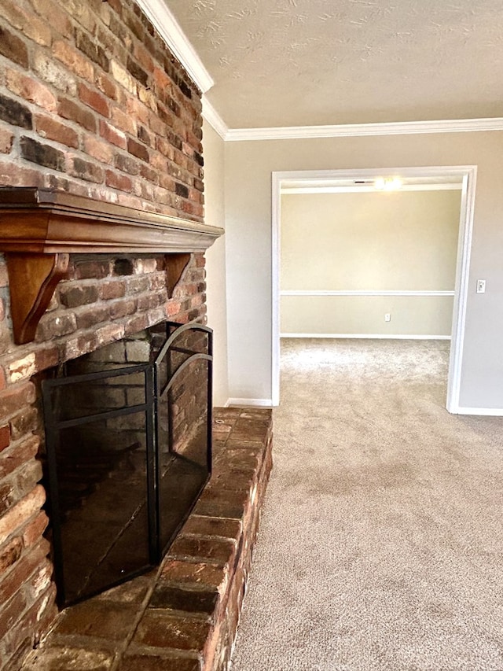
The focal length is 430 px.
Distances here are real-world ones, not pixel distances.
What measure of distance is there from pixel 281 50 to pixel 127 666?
2.47 m

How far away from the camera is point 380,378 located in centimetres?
473

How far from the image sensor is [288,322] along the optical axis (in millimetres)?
7094

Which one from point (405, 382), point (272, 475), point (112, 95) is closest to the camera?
point (112, 95)

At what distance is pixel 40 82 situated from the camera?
3.54 feet

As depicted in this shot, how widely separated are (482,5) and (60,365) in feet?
6.85

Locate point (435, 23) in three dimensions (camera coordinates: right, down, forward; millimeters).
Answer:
(794, -1346, 1849)

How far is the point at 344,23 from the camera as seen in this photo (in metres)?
1.85

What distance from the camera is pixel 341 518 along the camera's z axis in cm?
222

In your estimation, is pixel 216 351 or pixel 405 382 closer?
pixel 216 351

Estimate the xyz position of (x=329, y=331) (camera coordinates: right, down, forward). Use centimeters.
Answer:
(129, -6, 704)

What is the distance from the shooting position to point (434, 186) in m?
6.36

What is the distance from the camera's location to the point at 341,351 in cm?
609

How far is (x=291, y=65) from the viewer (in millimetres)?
2248

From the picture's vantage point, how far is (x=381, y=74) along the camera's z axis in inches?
93.4

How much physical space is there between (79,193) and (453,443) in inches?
116

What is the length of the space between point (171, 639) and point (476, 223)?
135 inches

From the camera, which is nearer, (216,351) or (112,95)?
(112,95)

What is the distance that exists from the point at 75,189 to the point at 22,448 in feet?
2.39

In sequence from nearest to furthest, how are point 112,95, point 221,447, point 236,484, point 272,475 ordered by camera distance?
1. point 112,95
2. point 236,484
3. point 221,447
4. point 272,475

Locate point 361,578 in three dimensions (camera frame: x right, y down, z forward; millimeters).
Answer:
(469, 1031, 1813)

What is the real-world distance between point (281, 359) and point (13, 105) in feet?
15.9

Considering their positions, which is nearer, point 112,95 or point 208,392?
point 112,95
